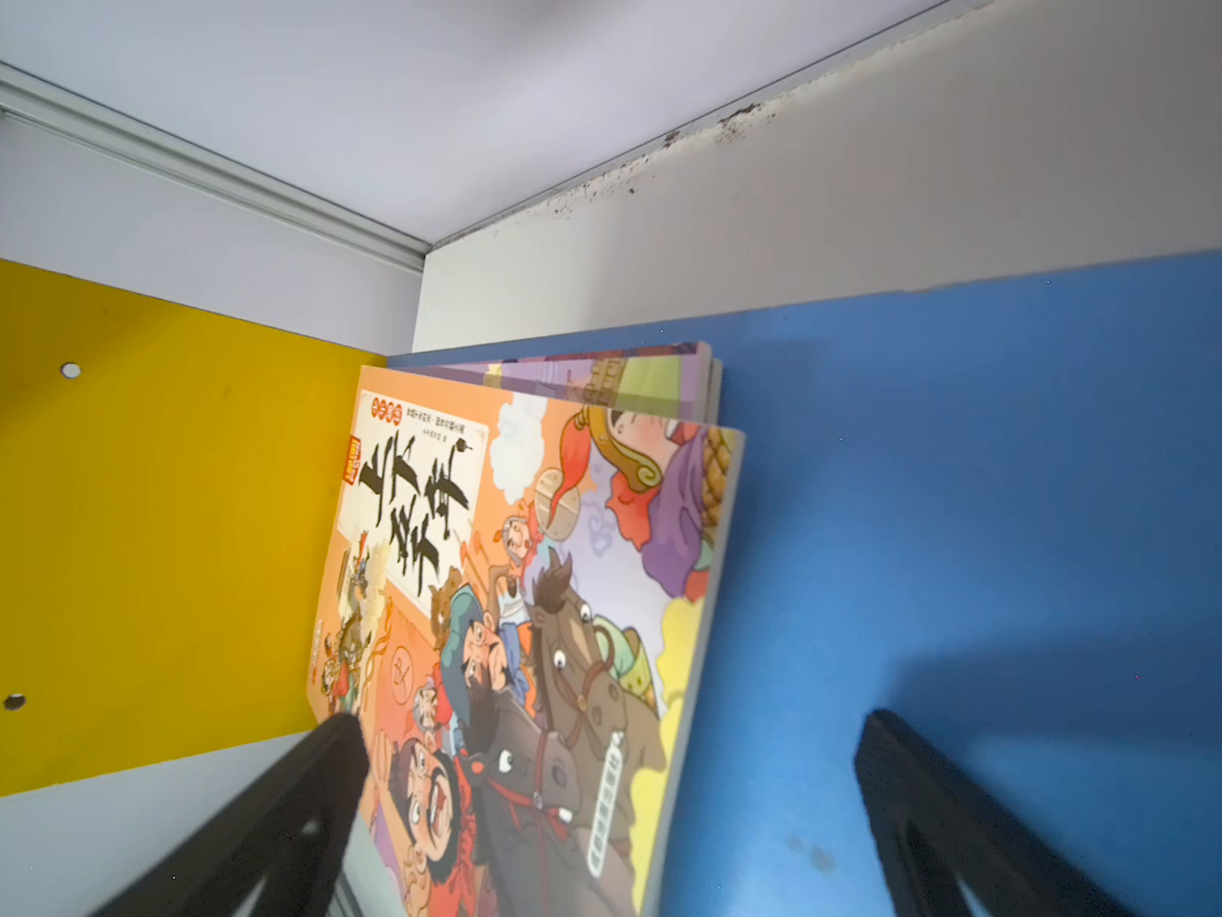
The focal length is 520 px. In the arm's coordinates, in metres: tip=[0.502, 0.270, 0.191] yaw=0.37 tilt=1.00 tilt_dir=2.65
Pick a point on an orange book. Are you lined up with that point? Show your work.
Orange book: at (505, 620)
Spot straight below the gripper: (667, 726)
Offset right in the image ~ -0.060 m
Offset up in the image ~ 0.016 m
Image right, in the arm's axes = (cos(yaw), sin(yaw)) = (cos(0.37), sin(0.37)) = (0.932, 0.362)
Image up, in the arm's axes = (-sin(yaw), cos(yaw)) = (-0.362, 0.932)
Move = offset right * image right + offset up * image up = -0.060 * (0.932, 0.362) + 0.016 * (-0.362, 0.932) = (-0.062, -0.007) m
New position = tip + move = (0.502, 0.270) + (-0.062, -0.007) = (0.440, 0.263) m
Length of the move = sqrt((-0.062)**2 + (-0.007)**2) = 0.062 m
Lined up (within 0.02 m)? 0.062 >= 0.02, so no
